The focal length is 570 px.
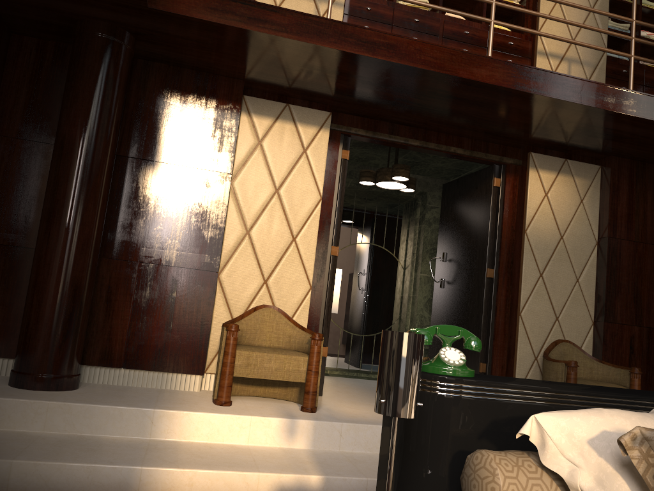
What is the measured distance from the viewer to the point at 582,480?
117 cm

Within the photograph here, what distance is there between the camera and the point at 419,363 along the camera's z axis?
1.23 meters

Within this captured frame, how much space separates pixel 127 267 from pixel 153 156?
2.22ft

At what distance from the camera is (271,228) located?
11.8 feet

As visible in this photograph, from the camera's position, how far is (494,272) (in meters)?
4.11

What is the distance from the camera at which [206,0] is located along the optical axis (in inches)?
114

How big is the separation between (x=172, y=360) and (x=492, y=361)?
2.20 m

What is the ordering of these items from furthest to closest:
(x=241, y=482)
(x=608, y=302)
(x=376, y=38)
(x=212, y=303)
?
(x=608, y=302), (x=212, y=303), (x=376, y=38), (x=241, y=482)

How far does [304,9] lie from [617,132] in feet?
7.33

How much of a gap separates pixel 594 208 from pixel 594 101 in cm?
106

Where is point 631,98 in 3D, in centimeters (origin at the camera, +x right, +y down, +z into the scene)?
(186, -89, 346)

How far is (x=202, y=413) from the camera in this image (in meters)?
2.68

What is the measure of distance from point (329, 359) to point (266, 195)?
2444mm

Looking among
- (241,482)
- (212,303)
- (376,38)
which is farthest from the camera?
(212,303)

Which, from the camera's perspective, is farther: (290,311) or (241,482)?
(290,311)

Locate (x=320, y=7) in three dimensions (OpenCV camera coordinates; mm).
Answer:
(-41, -1606, 3833)

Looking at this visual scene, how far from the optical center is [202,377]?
335 centimetres

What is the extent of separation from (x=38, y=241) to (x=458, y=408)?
2.37 meters

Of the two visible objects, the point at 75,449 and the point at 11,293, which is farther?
the point at 11,293

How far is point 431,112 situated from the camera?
374 centimetres

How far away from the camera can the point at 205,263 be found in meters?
3.38

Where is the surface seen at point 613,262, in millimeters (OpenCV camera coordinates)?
(2055, 121, 4063)

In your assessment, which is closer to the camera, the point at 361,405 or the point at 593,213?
the point at 361,405
